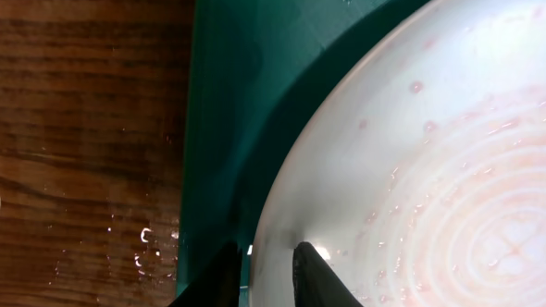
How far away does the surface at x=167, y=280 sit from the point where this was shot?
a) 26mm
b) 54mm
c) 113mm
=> c
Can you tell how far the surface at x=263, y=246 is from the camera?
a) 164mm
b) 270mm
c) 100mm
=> c
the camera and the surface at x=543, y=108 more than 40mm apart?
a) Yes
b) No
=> a
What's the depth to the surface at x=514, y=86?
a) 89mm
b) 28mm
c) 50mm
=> a
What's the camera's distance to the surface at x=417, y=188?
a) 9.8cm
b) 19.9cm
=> a
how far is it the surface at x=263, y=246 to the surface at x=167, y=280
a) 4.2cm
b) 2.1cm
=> a
